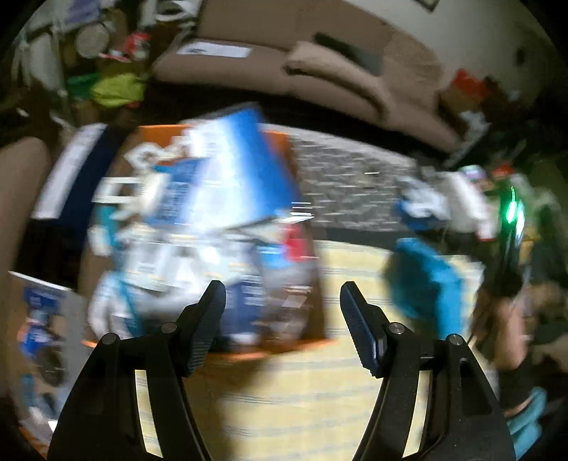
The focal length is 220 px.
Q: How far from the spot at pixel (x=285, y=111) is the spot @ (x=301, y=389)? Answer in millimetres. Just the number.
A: 1011
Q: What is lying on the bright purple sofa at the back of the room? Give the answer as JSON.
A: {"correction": "The sofa is brown, not bright purple.", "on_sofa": ["cushions", "a sheet that looks like white paper"]}
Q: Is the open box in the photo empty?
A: No, the box is full of assorted items.
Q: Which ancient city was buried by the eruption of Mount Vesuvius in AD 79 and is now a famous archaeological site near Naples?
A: Pompeii was buried by the eruption of Mount Vesuvius in AD 79.
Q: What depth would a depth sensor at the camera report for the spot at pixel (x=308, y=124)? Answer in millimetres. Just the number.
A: 975
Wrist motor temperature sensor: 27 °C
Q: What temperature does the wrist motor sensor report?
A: The wrist motor sensor reports 27 °C.
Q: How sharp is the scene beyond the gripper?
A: Blurry and out of focus
